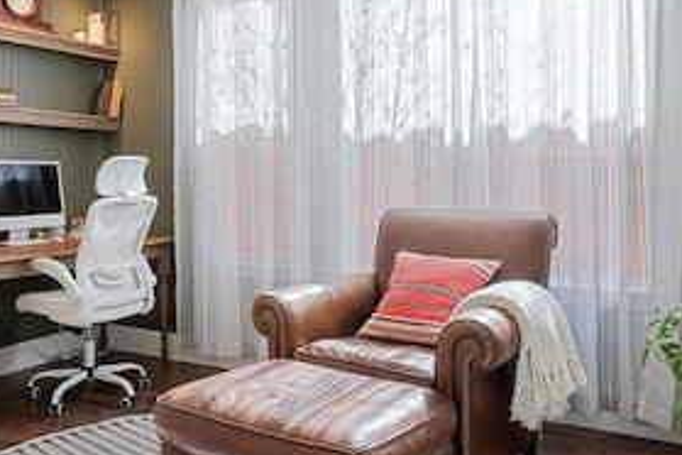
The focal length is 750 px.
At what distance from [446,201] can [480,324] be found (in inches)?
53.0

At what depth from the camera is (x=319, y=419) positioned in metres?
2.04

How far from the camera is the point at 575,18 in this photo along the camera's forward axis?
3.26 meters

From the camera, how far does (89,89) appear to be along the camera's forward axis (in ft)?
15.3

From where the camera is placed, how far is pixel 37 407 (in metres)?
3.57

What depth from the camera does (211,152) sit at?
4245 mm

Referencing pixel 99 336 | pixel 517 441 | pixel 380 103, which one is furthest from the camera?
pixel 99 336

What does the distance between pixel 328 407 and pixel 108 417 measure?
5.59 feet

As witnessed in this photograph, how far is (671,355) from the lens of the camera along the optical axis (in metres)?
2.70

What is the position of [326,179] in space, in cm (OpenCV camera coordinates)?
(-9, -25, 389)

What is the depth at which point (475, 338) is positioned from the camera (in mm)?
2297

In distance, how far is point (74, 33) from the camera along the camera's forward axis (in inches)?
178

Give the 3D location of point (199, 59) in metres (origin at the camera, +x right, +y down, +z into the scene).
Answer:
(-0.83, -0.98, 4.24)

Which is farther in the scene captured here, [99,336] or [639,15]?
[99,336]

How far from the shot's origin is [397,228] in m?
3.31

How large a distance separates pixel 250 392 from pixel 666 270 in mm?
1814

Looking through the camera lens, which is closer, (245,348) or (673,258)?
(673,258)

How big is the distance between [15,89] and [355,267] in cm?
223

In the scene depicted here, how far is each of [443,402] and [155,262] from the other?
252 centimetres

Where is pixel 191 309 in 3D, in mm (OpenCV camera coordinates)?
(-896, 479, 4395)

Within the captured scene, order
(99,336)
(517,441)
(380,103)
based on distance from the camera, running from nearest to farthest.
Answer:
(517,441)
(380,103)
(99,336)

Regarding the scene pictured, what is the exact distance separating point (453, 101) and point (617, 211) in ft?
2.78

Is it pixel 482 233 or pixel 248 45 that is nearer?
pixel 482 233
